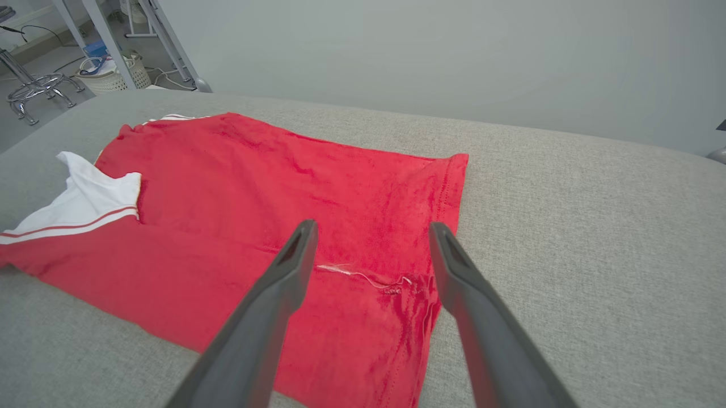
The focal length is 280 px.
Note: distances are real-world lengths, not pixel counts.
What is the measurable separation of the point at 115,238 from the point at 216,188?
0.340 ft

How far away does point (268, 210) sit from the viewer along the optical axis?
26.5 cm

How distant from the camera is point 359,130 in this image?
0.351 metres

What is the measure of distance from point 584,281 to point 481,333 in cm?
19.1

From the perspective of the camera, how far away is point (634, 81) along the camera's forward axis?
415 mm

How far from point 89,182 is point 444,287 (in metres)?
0.388

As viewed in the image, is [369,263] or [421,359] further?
[369,263]

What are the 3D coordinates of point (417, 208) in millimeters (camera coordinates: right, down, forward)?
(50, 5, 248)

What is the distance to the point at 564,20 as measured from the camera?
1.288ft

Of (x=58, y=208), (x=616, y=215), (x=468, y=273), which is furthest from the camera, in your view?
(x=58, y=208)

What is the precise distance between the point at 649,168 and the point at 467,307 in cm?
34.2

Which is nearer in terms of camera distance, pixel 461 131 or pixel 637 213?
pixel 637 213

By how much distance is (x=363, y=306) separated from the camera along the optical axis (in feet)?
0.661

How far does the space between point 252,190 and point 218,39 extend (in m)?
0.578

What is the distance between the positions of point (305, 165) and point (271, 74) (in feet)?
1.621

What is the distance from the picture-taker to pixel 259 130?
312mm

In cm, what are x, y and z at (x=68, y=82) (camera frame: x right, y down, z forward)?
(-175.6, -73.1, 157.7)

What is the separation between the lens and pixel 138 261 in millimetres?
247

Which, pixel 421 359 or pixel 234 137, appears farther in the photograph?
pixel 234 137

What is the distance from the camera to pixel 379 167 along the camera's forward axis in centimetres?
29.0

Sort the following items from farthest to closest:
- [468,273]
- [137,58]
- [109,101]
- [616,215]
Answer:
[137,58]
[109,101]
[616,215]
[468,273]

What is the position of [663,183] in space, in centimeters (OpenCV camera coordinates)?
(29.4, -1.9, 25.7)

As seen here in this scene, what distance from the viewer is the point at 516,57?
1.486 feet
